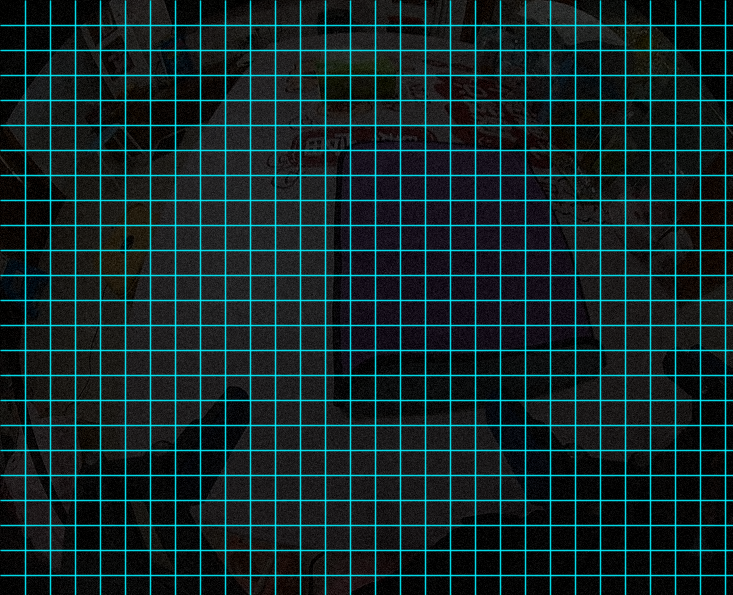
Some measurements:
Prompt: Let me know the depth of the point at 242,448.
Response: 22.4 centimetres

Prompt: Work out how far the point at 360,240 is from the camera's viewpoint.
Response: 28.7 centimetres

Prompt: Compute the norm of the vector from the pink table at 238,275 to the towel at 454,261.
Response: 22.9 centimetres

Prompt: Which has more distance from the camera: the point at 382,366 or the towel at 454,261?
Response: the towel at 454,261

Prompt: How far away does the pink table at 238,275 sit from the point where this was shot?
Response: 28.1 centimetres

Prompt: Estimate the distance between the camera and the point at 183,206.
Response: 31.8 centimetres

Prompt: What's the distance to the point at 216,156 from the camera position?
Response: 35.0 centimetres

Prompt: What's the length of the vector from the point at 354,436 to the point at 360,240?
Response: 19.2 centimetres

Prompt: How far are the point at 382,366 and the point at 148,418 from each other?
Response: 26.6 centimetres

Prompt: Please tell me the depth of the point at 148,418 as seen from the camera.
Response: 22.7 centimetres

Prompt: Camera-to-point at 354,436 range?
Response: 23.0 centimetres

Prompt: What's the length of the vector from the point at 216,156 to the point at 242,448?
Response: 41.0 centimetres

